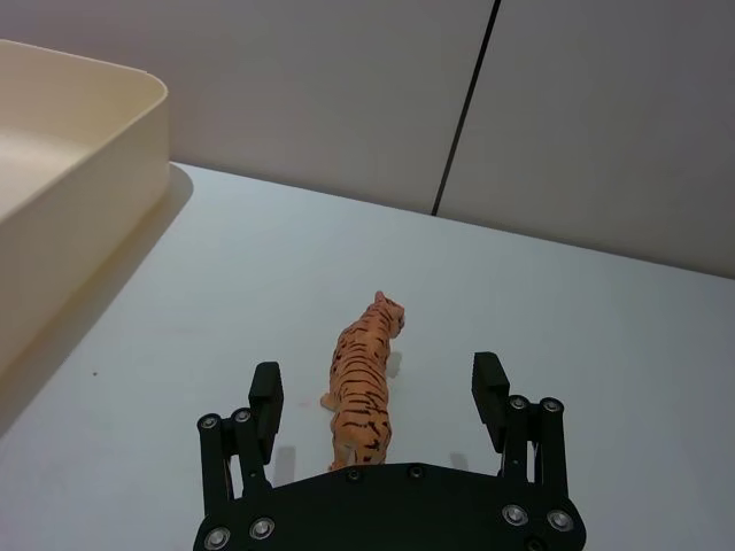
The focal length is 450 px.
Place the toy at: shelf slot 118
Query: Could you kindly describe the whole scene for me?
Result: A black gripper with two open fingers reaches over a white surface, with an orange toy tiger with dark stripes between them. A cream-coloured bin sits at the left. Behind the surface are plain greyish panels with a dark vertical gap between them.
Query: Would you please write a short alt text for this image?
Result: A striped toy tiger stands on a white table between the open fingers of a black gripper.
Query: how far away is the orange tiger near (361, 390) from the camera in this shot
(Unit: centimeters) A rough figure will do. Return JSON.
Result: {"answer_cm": 18}
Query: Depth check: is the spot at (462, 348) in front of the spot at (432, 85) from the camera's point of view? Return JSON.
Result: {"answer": true}
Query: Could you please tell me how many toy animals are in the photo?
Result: Just one.
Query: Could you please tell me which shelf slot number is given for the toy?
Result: Slot 118.
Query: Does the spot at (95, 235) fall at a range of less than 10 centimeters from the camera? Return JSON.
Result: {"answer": false}
